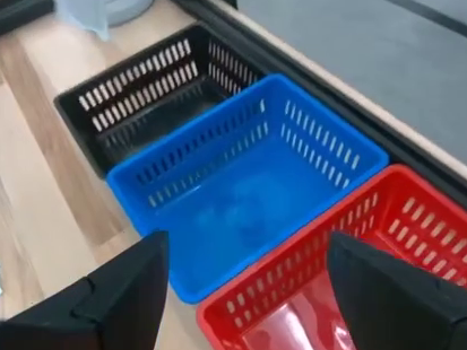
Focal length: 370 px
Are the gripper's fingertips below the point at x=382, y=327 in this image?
No.
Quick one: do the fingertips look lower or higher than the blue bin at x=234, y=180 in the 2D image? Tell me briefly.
The fingertips are lower in the 2D image.
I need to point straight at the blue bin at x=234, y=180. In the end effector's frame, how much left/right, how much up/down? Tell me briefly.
You'd move 5 millimeters right and 48 millimeters down.
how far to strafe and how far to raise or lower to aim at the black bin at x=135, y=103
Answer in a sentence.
For a straight-on approach to the black bin at x=135, y=103, shift the end effector 87 millimeters left and 3 millimeters up.
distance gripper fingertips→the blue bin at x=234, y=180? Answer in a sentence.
The distance from the fingertips to the blue bin at x=234, y=180 is 191 millimeters.
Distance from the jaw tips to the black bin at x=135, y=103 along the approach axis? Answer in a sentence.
In the gripper's forward direction, the gap from the tips to the black bin at x=135, y=103 measures 259 millimeters.
